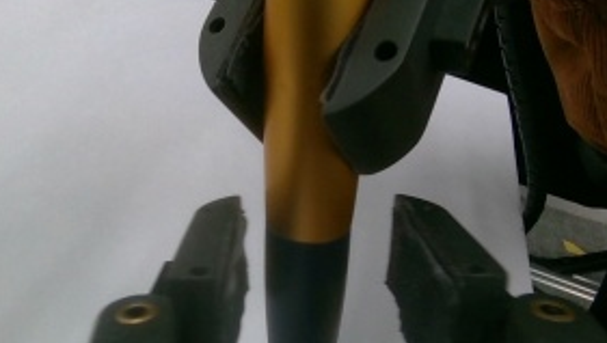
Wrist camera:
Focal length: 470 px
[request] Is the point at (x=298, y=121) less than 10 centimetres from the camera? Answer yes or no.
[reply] Yes
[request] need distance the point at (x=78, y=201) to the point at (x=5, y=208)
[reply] 3.4 centimetres
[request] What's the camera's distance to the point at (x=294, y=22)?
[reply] 7.0 centimetres
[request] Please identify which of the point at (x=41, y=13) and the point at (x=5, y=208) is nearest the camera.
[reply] The point at (x=5, y=208)
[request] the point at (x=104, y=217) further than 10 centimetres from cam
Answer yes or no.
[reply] Yes
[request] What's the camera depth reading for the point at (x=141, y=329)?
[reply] 6.4 centimetres
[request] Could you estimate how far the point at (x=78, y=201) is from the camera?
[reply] 23.4 centimetres
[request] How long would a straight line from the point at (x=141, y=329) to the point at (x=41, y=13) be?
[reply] 40.2 centimetres
